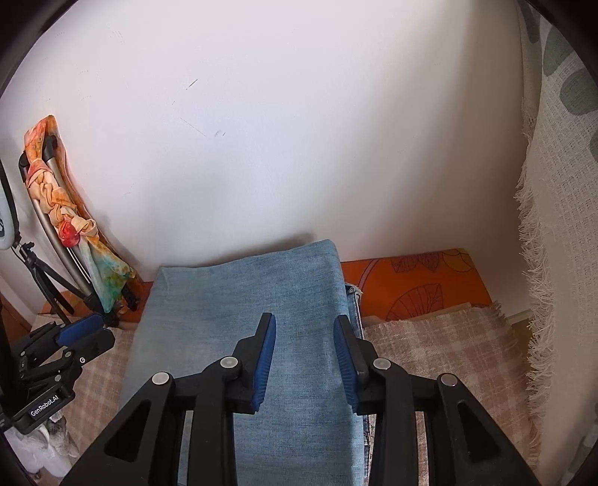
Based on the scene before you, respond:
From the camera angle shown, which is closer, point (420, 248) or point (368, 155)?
point (368, 155)

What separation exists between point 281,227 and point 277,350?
0.129m

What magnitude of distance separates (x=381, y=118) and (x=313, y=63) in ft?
0.240

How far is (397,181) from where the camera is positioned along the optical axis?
20.2cm

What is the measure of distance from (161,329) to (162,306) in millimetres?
33

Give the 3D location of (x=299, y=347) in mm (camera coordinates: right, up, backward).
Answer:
(-2, -70, -171)

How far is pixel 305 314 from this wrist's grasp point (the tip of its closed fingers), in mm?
59

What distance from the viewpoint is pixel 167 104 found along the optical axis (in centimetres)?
14.6

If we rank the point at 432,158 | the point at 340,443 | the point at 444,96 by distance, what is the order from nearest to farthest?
the point at 340,443 < the point at 444,96 < the point at 432,158

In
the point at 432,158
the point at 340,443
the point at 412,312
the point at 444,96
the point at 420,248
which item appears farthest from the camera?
the point at 420,248

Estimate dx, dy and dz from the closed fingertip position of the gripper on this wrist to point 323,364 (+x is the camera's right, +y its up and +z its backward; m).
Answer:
(0.015, -0.041, -0.026)

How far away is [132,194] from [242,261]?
0.522ft

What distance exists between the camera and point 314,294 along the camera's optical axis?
0.194 metres

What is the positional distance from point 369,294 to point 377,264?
1.84 inches

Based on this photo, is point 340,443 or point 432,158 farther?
point 432,158

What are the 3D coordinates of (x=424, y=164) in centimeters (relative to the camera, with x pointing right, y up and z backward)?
(11.9, 9.0, -18.6)

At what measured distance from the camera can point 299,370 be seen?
15.8 cm

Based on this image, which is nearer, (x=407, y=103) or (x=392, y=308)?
(x=407, y=103)

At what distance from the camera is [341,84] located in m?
0.142

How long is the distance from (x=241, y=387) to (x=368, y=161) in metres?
0.197

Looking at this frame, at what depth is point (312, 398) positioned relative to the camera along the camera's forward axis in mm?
142

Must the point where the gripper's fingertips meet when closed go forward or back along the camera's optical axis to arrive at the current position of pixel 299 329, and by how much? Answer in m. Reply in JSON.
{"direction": "forward", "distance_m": 0.052}

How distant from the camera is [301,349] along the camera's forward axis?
0.555 feet

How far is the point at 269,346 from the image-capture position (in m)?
0.095

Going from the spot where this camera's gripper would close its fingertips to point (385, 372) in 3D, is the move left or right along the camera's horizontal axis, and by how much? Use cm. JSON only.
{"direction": "right", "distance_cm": 2.8}

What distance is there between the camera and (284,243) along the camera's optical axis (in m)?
0.262

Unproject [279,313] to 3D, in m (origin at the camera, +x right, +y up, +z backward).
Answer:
(-0.019, -0.049, -0.198)
